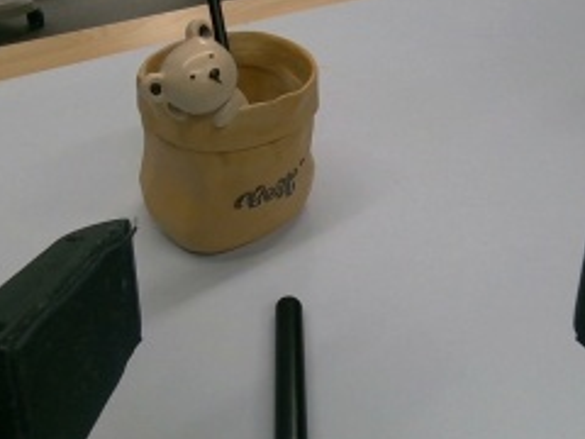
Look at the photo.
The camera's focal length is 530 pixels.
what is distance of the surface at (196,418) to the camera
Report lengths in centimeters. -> about 19.6 centimeters
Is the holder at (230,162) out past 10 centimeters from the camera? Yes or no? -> yes
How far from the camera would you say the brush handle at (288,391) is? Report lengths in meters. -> about 0.195 meters
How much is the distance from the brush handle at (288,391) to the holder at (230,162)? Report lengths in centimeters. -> about 9.3 centimeters
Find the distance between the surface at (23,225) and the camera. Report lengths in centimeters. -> about 26.3 centimeters
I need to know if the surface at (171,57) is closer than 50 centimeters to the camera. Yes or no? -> yes
